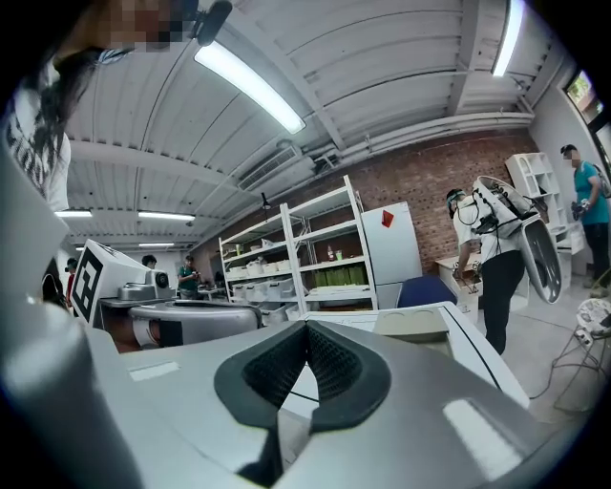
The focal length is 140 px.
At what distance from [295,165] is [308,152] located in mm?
308

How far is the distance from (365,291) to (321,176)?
2.008 meters

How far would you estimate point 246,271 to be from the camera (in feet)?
8.642

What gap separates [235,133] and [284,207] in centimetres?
125.5

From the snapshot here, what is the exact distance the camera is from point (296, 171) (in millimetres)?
2214

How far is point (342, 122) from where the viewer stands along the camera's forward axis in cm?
167.3

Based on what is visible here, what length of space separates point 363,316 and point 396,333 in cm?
29.1

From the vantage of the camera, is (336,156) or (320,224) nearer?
(336,156)

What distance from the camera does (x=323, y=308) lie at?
2.366 meters

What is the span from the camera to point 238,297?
258.7cm

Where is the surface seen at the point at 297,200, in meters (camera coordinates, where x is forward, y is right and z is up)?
(2.765, -0.135, 0.930)

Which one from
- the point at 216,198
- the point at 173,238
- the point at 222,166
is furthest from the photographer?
the point at 173,238

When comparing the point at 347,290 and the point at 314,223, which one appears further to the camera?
the point at 314,223

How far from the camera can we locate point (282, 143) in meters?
1.477

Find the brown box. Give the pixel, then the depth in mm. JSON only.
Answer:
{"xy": [415, 326], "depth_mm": 375}

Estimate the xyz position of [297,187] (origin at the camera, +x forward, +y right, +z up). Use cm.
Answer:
(261.3, -12.9, 112.7)

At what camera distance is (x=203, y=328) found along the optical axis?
3.51 inches

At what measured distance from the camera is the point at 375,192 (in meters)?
2.040
